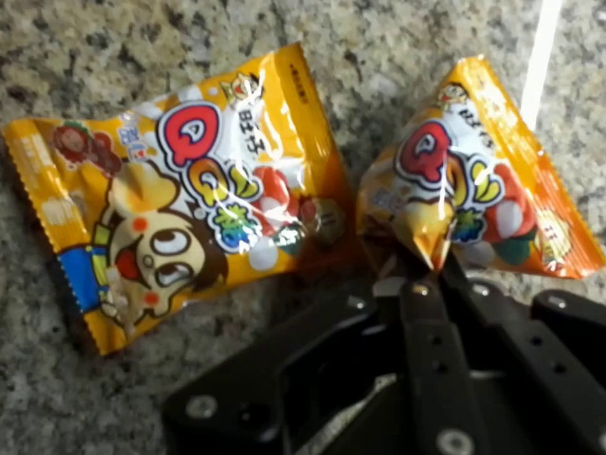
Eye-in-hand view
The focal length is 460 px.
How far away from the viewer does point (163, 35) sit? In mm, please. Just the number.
189
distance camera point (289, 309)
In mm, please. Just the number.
199
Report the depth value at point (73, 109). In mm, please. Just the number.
189
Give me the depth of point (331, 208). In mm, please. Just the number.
185
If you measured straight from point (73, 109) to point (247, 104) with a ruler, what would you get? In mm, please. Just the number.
68
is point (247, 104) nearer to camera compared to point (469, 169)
no
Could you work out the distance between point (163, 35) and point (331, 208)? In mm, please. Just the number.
95
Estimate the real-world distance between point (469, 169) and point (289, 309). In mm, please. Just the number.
97
